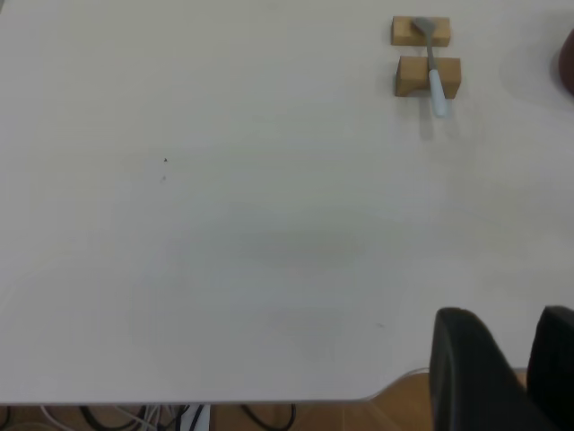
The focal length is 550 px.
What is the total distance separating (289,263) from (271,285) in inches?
1.05

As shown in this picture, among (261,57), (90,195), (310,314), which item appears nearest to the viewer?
(310,314)

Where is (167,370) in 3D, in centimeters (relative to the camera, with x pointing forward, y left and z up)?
(48.0, 10.9, -12.9)

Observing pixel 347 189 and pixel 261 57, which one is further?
pixel 261 57

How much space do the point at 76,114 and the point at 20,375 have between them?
0.271 meters

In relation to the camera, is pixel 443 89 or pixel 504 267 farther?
pixel 443 89

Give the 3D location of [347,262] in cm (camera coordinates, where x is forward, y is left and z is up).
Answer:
(51.4, -5.1, -3.8)

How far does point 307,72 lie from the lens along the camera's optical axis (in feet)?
1.980

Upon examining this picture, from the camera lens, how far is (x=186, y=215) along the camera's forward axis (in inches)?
21.21

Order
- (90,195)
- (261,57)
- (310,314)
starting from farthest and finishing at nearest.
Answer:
(261,57), (90,195), (310,314)

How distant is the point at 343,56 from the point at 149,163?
242 millimetres

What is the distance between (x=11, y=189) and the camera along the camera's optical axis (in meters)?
0.556

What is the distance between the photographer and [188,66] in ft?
2.005

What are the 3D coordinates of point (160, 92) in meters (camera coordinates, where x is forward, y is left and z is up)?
(0.598, 0.144, 0.140)

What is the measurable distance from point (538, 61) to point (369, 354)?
0.370 meters

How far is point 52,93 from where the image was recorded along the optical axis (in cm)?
60.1

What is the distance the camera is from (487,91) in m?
0.586

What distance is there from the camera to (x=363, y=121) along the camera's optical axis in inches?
22.69

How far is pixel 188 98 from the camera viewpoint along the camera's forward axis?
59.4 cm

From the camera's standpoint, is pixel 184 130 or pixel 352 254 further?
pixel 184 130

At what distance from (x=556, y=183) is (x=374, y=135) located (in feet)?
0.599

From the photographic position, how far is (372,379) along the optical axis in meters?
0.472

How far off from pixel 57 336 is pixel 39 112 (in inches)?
9.72
